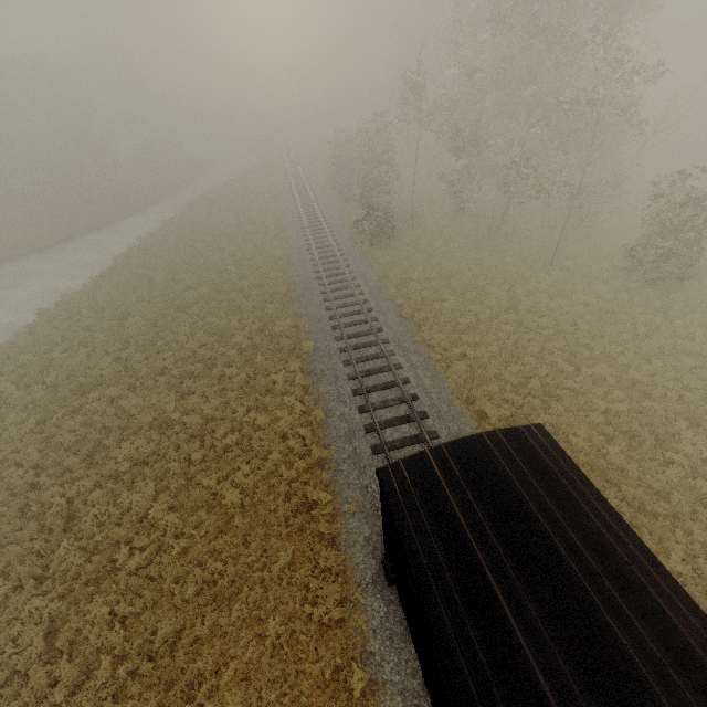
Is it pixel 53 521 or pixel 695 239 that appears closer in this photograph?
pixel 53 521

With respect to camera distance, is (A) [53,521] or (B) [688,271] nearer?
(A) [53,521]

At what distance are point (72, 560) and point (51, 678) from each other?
111 inches

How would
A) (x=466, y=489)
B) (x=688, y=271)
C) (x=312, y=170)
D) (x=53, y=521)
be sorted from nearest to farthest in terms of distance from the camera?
(x=466, y=489) < (x=53, y=521) < (x=688, y=271) < (x=312, y=170)

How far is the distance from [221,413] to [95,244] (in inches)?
1215

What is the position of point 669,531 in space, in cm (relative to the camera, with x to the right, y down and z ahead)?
(929, 524, 1038)

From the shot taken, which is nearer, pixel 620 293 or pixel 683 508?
pixel 683 508

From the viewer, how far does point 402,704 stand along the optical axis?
25.3 feet

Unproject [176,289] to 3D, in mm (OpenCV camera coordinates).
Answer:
(-12092, -4332, 24109)

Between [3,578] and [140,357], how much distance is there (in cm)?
1030

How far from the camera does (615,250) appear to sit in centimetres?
2320

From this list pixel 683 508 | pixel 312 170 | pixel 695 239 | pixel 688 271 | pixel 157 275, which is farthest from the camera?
pixel 312 170

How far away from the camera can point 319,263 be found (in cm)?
2441

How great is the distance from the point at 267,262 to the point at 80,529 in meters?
20.1

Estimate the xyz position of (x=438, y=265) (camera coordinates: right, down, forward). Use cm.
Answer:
(574, -596, 2400)

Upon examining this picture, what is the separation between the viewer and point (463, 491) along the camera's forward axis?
234 inches

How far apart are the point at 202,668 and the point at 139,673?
5.39ft

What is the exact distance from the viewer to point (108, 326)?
21.7m
